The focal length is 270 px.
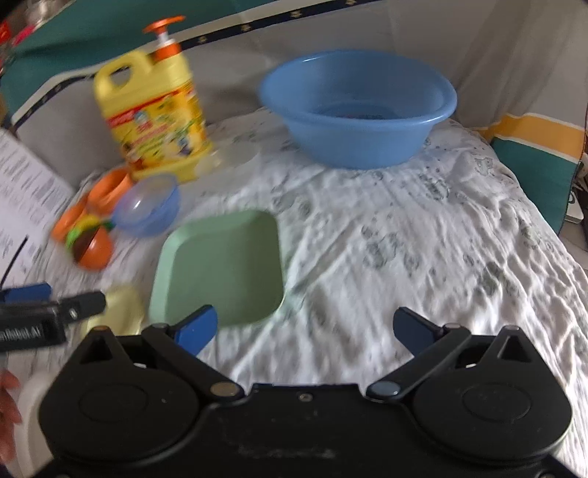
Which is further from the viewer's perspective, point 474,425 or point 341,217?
point 341,217

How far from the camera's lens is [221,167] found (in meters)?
0.352

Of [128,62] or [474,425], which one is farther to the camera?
[128,62]

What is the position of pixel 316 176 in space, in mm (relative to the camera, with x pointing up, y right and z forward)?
(86, 16, 346)

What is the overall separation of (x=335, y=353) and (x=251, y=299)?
93mm

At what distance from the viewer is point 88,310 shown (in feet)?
0.450

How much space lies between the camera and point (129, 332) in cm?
22.5

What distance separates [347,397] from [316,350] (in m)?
0.159

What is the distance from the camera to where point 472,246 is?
0.795 ft

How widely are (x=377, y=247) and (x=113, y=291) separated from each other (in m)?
0.307

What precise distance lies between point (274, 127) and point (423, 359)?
0.432 metres

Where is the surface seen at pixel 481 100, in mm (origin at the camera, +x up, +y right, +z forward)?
(274, 341, 390)

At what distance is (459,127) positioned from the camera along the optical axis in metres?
0.396

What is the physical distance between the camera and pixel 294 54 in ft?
1.338

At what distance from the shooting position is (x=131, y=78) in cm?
26.5

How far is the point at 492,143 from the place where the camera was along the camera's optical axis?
16.08 inches

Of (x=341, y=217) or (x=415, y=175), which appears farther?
(x=415, y=175)

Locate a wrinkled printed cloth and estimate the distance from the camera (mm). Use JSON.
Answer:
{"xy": [422, 227], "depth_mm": 266}
